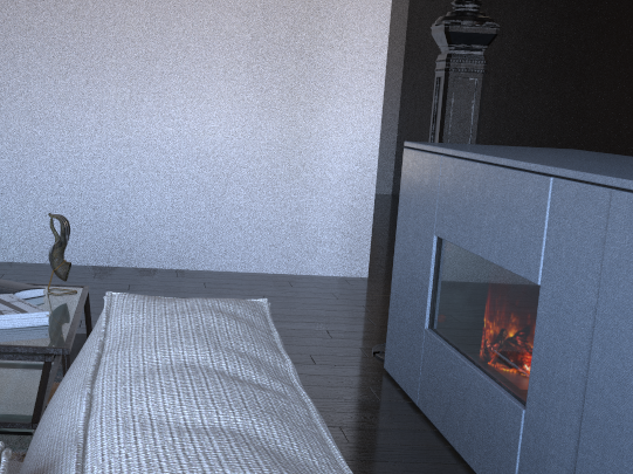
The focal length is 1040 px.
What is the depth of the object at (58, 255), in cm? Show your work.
Endpoints: (50, 213), (50, 296)
Real size ~ 23.0 cm
Apparent size = 296 - 213 = 83 px
Depth = focal length * real size / apparent size = 1040 * 23.0 / 83 = 288.2 cm
